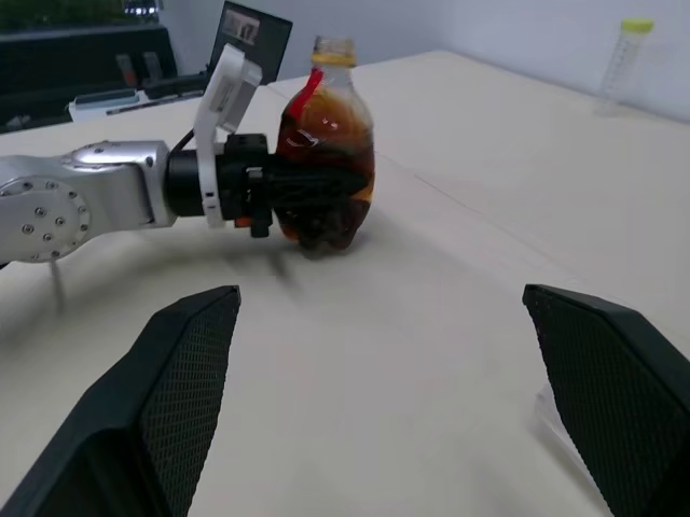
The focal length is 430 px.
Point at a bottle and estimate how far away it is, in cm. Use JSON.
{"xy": [327, 126], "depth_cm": 28.3}
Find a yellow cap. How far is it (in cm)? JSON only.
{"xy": [638, 26], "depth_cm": 49.0}
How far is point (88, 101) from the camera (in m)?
1.048
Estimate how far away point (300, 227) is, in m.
0.321
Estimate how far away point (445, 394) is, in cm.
24.2
